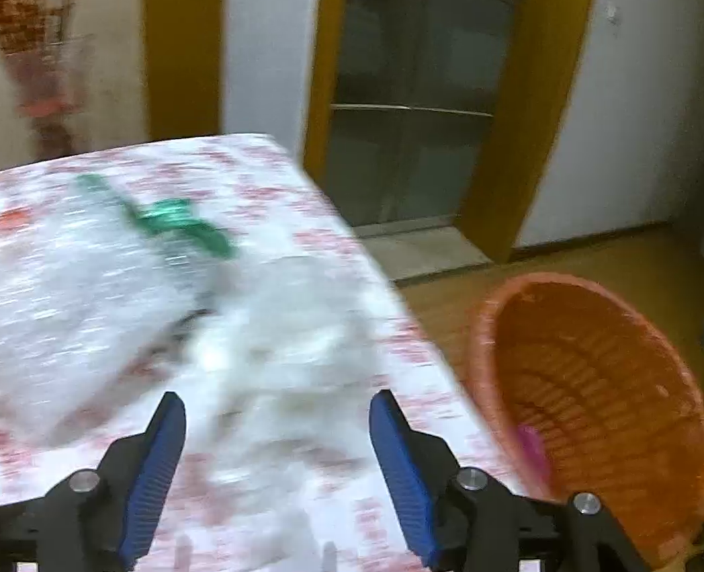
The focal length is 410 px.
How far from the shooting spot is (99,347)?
16.8 centimetres

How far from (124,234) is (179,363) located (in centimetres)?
7.6

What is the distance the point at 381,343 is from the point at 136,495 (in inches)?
7.89

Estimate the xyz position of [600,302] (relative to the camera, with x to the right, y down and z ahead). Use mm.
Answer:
(261, 14, 373)

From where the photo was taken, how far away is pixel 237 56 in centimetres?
74.4

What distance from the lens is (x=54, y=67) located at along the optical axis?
1.161 feet

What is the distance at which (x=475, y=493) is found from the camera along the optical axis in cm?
7.4

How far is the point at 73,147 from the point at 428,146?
1.338m

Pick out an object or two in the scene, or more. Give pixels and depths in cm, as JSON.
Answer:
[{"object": "bubble-wrap sheet", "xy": [66, 326], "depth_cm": 15.9}, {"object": "green foil scrap", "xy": [180, 222], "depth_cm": 21.5}]

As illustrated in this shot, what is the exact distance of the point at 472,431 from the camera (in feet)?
0.723

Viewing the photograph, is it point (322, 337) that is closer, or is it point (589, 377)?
point (322, 337)

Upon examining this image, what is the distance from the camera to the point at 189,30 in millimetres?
648

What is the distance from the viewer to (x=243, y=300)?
0.785ft

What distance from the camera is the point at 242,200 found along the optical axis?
358 millimetres

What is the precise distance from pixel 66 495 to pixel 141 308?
0.139m

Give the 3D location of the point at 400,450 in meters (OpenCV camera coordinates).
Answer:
(0.013, 0.038, 0.092)

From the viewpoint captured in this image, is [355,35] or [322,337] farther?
[355,35]

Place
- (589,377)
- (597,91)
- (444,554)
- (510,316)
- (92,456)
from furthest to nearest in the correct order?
(597,91) > (589,377) > (510,316) > (92,456) > (444,554)
